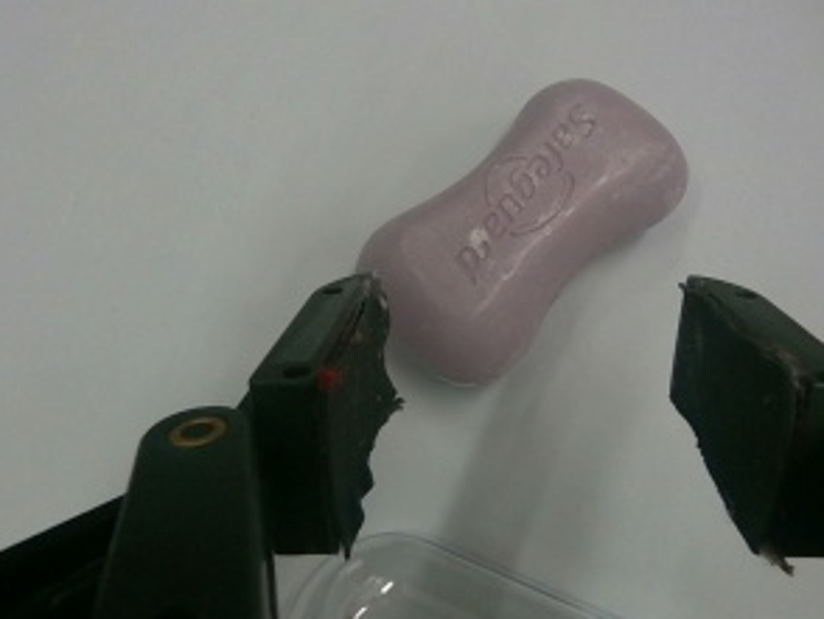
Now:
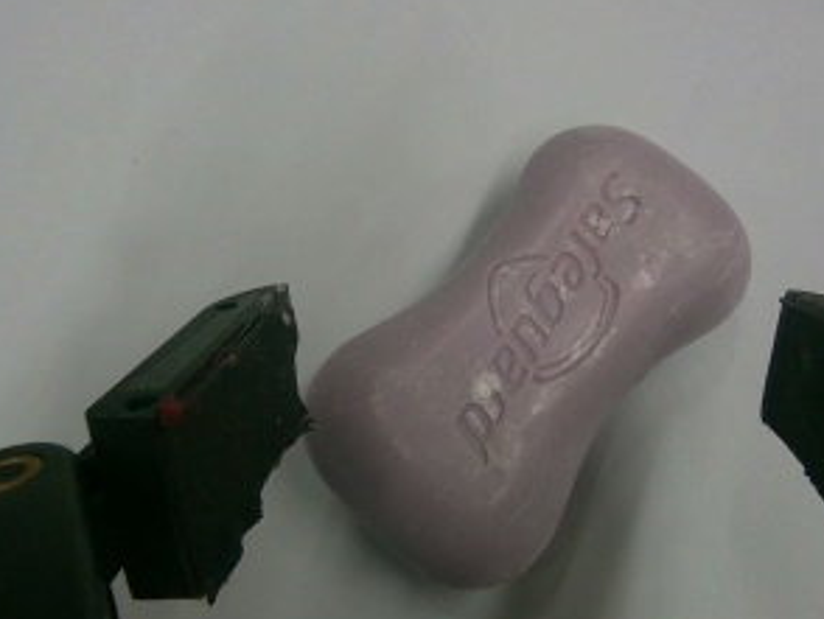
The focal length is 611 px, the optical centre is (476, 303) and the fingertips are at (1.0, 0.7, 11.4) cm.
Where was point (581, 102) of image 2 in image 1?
[576, 65]
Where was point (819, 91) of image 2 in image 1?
[771, 61]
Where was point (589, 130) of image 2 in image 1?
[570, 80]
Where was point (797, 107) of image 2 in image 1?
[750, 73]
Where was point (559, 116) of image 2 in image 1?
[555, 73]
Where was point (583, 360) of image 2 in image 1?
[547, 224]
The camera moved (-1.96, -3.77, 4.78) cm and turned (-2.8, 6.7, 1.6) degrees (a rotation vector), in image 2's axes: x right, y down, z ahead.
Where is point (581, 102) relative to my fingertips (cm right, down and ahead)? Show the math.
In image 1: (576, 65)
Lens distortion: small
Without the rotation = (576, 65) rotated by (2.8, -6.7, -1.6) degrees = (498, 31)
Disparity in x = 498 - 581 = -83 px
Pixels from centre = 498 - 476 = 22 px
Depth = (focal length * move right - pixels from centre * move ahead) / disparity = (611 * (-1.96) - 22 * 4.78) / (-83) = (-1197.56 - 105.16) / (-83) = -1302.72 / (-83) = 15.7 cm
Right of the camera = (x - centre x) * depth / focal length = (581 - 476) * 15.7 / 611 = 2.7 cm
Down from the camera = (y - centre y) * depth / focal length = (102 - 303) * 15.7 / 611 = -5.2 cm
Offset = (right, down, depth) - fingertips = (2.7, -5.2, 15.7) - (1.0, 0.7, 11.4) = (1.7, -5.9, 4.3) cm
If I closed now, would that point be between the fingertips? no
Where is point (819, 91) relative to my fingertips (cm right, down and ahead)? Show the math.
In image 1: (771, 61)
Lens distortion: small
Without the rotation = (771, 61) rotated by (2.8, -6.7, -1.6) degrees = (685, 31)
Disparity in x = 685 - 819 = -134 px
Pixels from centre = 685 - 476 = 209 px
Depth = (focal length * move right - pixels from centre * move ahead) / disparity = (611 * (-1.96) - 209 * 4.78) / (-134) = (-1197.56 - 999.02) / (-134) = -2196.58 / (-134) = 16.4 cm
Right of the camera = (x - centre x) * depth / focal length = (819 - 476) * 16.4 / 611 = 9.2 cm
Down from the camera = (y - centre y) * depth / focal length = (91 - 303) * 16.4 / 611 = -5.7 cm
Offset = (right, down, depth) - fingertips = (9.2, -5.7, 16.4) - (1.0, 0.7, 11.4) = (8.2, -6.4, 5.0) cm
If I closed now, would that point be between the fingertips? no
